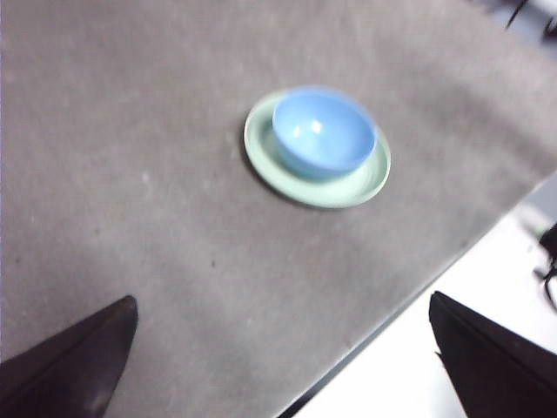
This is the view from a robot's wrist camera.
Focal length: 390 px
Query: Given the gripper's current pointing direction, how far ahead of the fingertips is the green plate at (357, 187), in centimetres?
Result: Something like 39.4cm.
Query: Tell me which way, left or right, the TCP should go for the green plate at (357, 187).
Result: I'd say right.
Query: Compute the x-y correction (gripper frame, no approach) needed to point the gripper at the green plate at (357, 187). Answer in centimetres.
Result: The gripper should go 9.4cm right and 8.5cm down.
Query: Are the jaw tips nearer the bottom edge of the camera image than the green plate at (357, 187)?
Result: Yes.
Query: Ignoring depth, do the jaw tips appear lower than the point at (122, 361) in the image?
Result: No.
